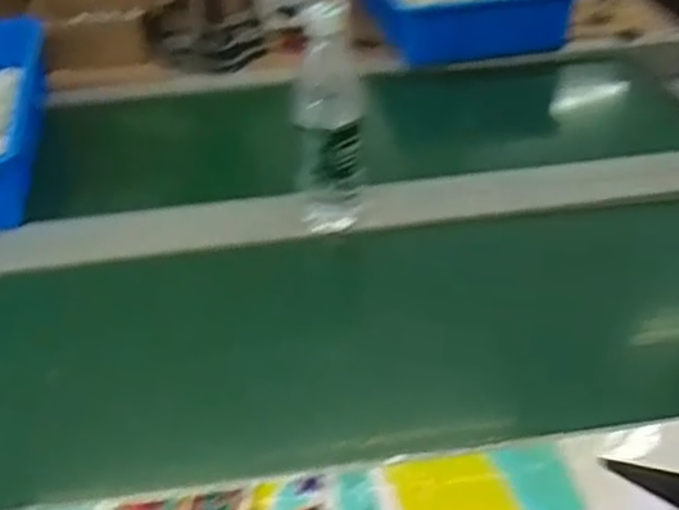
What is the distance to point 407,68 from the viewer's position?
3.880 ft

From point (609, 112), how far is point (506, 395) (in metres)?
0.488

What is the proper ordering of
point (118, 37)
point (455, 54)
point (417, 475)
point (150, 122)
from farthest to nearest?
point (150, 122) → point (118, 37) → point (455, 54) → point (417, 475)

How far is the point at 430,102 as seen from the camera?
1.226m

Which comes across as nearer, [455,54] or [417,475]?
[417,475]

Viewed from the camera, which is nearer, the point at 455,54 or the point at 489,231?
the point at 489,231

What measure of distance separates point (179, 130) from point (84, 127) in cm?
18.5

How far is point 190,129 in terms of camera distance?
1628 millimetres

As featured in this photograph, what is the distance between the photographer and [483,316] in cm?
101.8

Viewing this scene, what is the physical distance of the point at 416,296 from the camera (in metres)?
1.013

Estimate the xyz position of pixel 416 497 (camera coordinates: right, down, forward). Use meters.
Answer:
(0.055, 0.173, 0.570)

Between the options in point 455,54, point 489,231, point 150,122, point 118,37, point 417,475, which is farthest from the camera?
point 150,122

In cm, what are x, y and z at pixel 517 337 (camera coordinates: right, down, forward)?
(22.5, 10.4, 102.2)

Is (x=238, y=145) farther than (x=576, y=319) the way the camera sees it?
Yes

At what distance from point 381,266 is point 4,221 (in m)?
0.440

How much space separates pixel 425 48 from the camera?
3.850ft

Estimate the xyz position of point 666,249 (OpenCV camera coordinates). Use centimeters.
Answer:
(38.3, -0.6, 95.5)

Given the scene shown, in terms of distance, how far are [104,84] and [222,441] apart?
53.8 cm

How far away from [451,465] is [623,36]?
88.9cm

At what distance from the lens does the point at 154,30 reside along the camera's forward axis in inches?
48.09

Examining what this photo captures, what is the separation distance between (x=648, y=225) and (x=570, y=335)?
0.164 meters

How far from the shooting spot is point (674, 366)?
3.247 feet

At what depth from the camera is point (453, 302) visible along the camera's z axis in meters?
1.014
